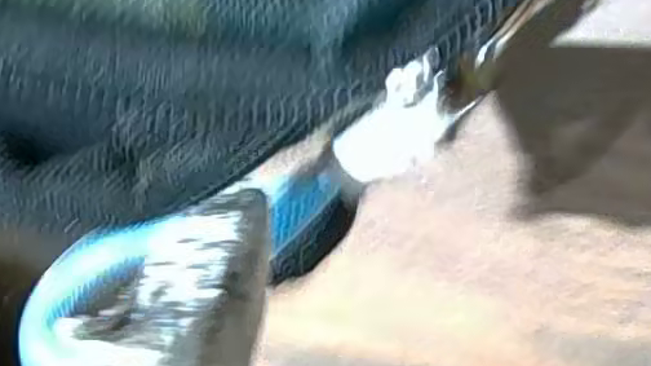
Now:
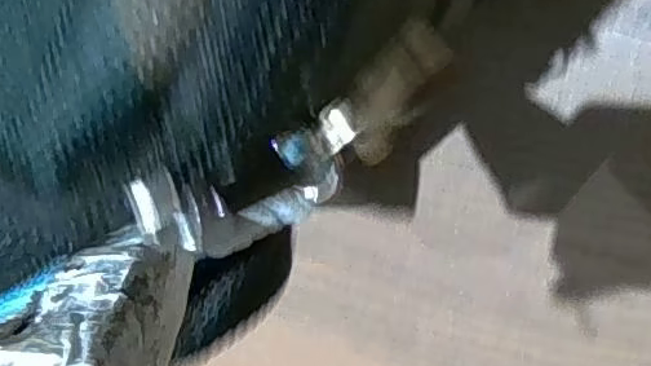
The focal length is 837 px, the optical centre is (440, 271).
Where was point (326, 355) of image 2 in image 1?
[369, 278]
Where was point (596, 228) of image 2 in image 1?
[637, 141]
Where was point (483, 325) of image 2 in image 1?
[527, 240]
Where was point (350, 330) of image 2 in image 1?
[394, 253]
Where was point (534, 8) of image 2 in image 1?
out of view
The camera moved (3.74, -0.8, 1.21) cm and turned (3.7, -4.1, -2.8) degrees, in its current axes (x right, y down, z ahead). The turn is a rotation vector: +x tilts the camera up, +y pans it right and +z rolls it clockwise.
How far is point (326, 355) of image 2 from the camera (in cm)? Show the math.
Same point in image 1: (369, 278)
Lens distortion: small
Corrected for the turn = (369, 278) rotated by (-3.7, 4.1, 2.8) degrees = (427, 330)
Shift in x = 427 − 326 = 101 px
Pixels from centre = 427 − 440 = -13 px
Depth = (focal length × move right − pixels from centre × move ahead) / shift = (837 × 3.74 − (-13) × 1.21) / 101 = (3130.38 − (-15.73)) / 101 = 3146.11 / 101 = 31.1 cm
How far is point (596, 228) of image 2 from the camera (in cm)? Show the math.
Same point in image 1: (637, 141)
Lens distortion: small
Corrected for the turn = (637, 141) rotated by (-3.7, 4.1, 2.8) degrees = (705, 205)
Shift in x = 705 − 596 = 109 px
Pixels from centre = 705 − 440 = 265 px
Depth = (focal length × move right − pixels from centre × move ahead) / shift = (837 × 3.74 − 265 × 1.21) / 109 = (3130.38 − 320.65) / 109 = 2809.73 / 109 = 25.8 cm
